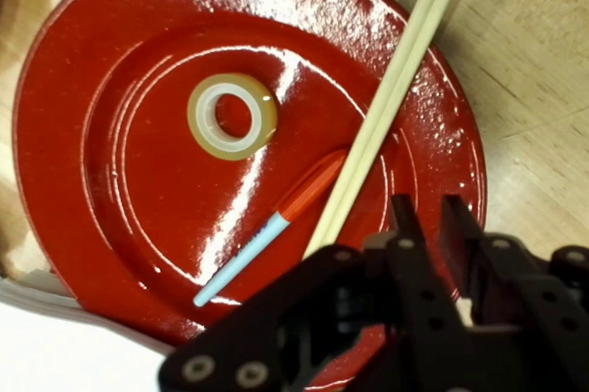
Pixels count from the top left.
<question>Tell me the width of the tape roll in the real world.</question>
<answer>about 0.047 metres</answer>
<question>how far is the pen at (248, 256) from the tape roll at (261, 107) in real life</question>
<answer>about 0.090 metres</answer>
